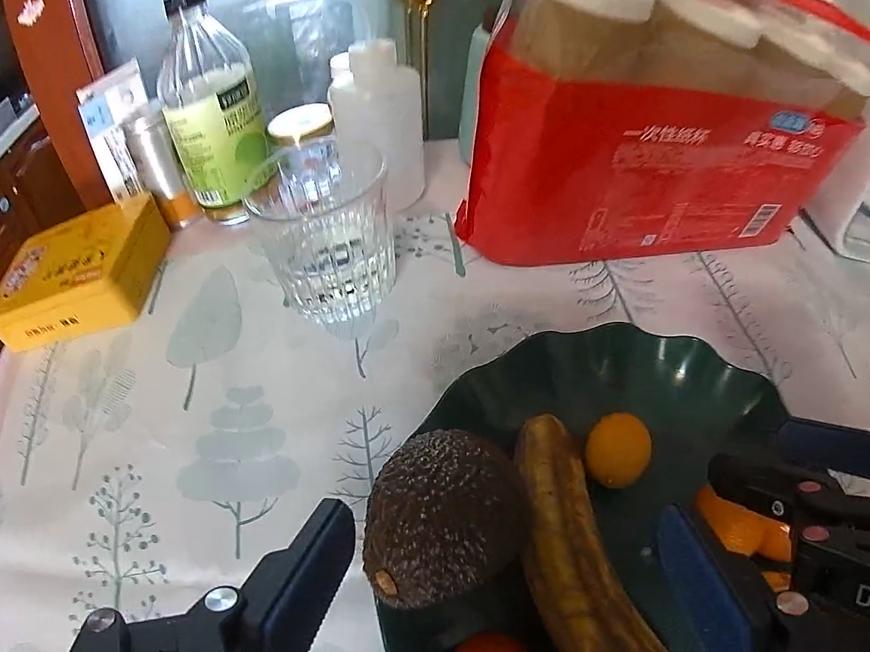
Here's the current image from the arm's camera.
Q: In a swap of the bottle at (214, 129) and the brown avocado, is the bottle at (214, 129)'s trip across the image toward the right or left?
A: Right
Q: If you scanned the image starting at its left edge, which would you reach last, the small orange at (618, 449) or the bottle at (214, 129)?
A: The small orange
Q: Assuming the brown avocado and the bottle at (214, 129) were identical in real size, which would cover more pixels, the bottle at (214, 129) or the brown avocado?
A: The brown avocado
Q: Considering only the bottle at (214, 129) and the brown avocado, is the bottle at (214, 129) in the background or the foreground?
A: The background
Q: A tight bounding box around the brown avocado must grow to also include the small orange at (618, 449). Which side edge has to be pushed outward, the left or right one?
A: Right
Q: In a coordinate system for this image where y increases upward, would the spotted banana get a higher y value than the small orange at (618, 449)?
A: No
